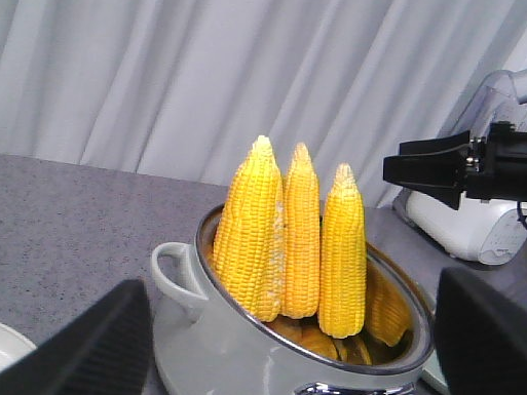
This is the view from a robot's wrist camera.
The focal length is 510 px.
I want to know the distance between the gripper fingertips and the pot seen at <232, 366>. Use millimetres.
284 millimetres.

